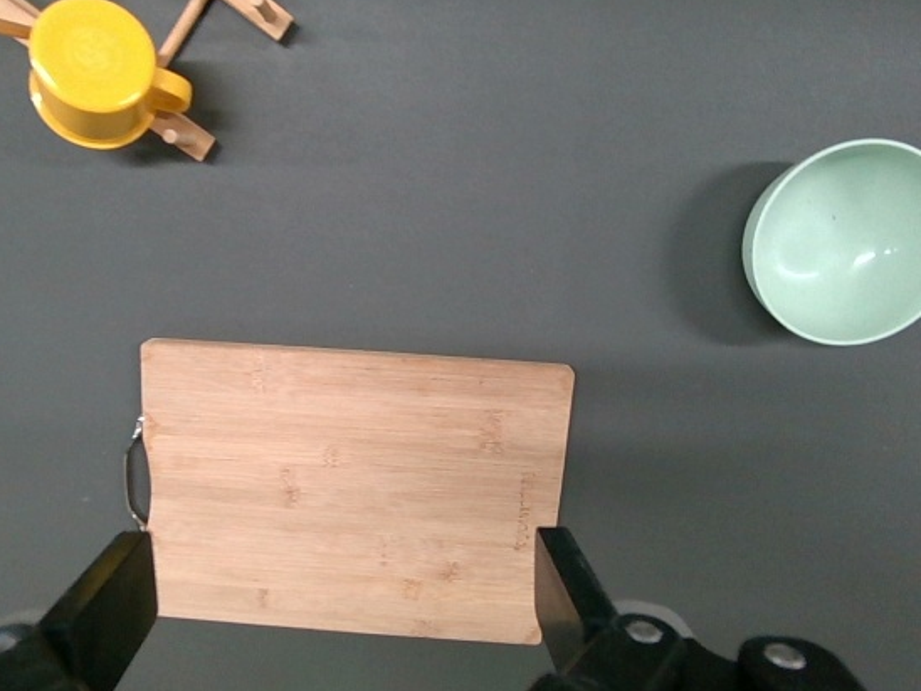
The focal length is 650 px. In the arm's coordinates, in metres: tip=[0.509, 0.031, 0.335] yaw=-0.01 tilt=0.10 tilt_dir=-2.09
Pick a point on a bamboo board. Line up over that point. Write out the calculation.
Bamboo board: pixel (367, 493)
Where the gripper would land: (397, 327)
Gap right in the picture: about -0.026 m
Gap up in the picture: about -0.131 m
Picture right, in the arm's axes = (cos(yaw), sin(yaw)) = (cos(-0.01), sin(-0.01)) = (1.000, -0.010)
Picture up, in the arm's axes = (-sin(yaw), cos(yaw)) = (0.010, 1.000)
Move = gap right * picture right + gap up * picture up = -0.026 * (1.000, -0.010) + (-0.131) * (0.010, 1.000) = (-0.027, -0.131) m
Target = tip + move = (0.509, 0.031) + (-0.027, -0.131) = (0.482, -0.100) m
Distance to move = sqrt((-0.027)^2 + (-0.131)^2) = 0.134 m
Lined up before moving (within 0.02 m)? 0.134 >= 0.02, so no
